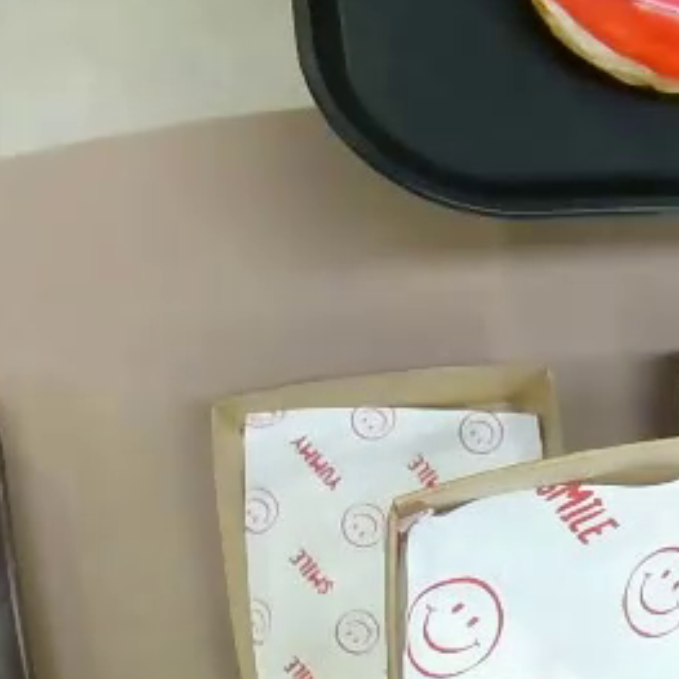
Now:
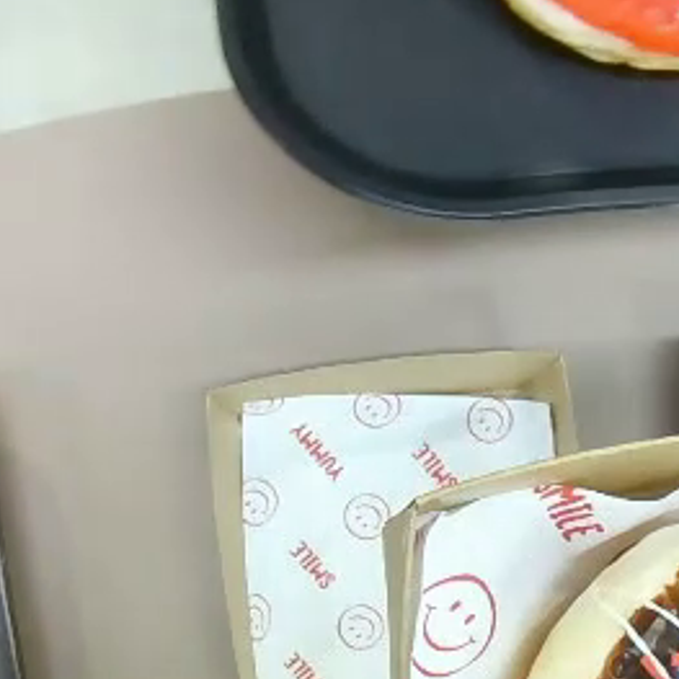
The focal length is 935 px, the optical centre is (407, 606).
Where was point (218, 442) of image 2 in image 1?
[222, 453]
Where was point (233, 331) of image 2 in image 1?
[236, 348]
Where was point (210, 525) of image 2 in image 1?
[213, 533]
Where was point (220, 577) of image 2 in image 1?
[223, 583]
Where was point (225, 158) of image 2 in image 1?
[229, 182]
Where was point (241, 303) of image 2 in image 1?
[244, 320]
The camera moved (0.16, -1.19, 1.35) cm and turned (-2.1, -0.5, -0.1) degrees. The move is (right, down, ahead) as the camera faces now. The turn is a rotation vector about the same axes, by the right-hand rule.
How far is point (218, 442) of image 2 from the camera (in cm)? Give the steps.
Match in image 1: (222, 453)
Lens distortion: small
With the camera's turn undone = (222, 453) rotated by (2.1, 0.5, 0.1) degrees = (230, 418)
Disparity in y = 418 − 442 = -24 px
Pixels from centre = 418 − 606 = -188 px
Depth = (focal length × move down − pixels from centre × move ahead) / disparity = (935 × (-1.19) − (-188) × 1.35) / (-24) = (-1112.65 − (-253.8)) / (-24) = -858.85 / (-24) = 35.8 cm
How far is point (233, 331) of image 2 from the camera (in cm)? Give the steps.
Match in image 1: (236, 348)
Lens distortion: too large to triangulate
Depth by eye ≈ 34.6 cm
